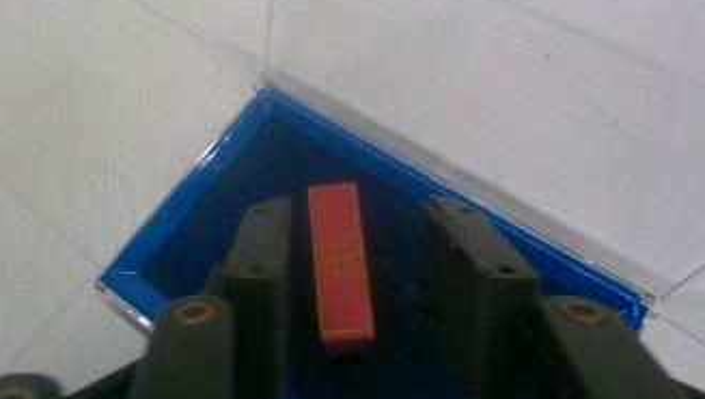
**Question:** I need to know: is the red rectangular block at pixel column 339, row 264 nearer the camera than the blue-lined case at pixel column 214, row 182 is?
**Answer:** yes

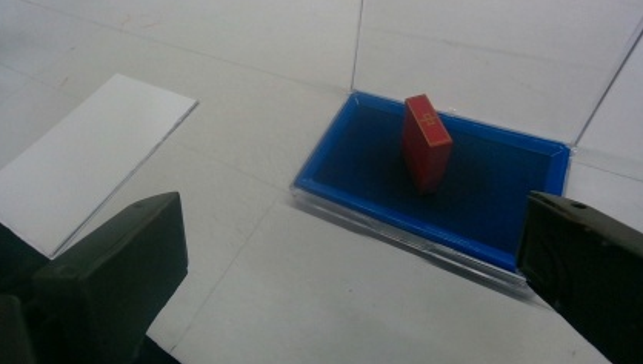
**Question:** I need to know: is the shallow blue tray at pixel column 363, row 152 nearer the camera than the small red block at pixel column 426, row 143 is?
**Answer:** no

